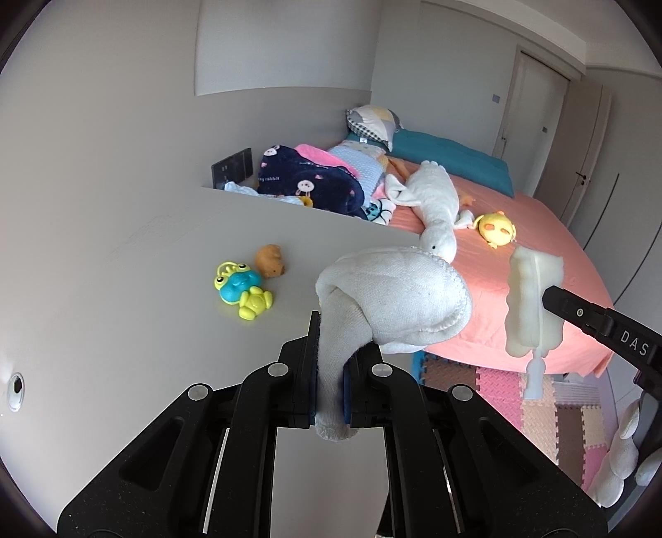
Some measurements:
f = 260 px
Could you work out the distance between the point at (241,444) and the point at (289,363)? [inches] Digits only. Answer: 1.6
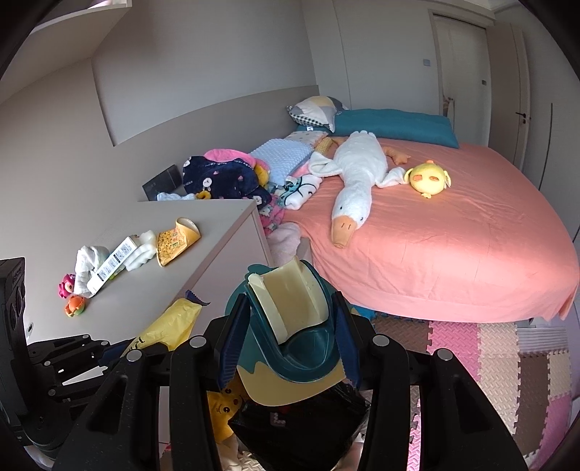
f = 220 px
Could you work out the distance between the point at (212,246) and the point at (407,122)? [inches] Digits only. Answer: 71.5
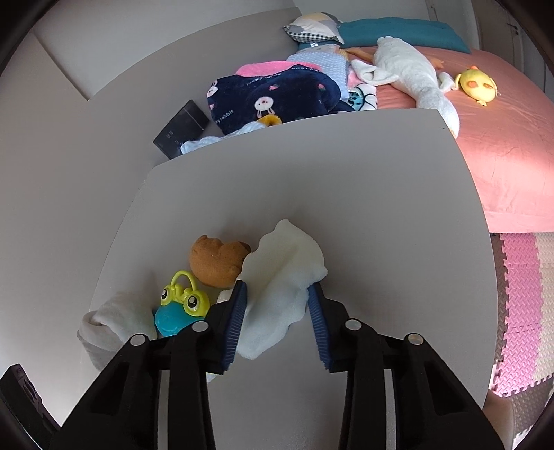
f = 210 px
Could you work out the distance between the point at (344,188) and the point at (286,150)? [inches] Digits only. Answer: 3.3
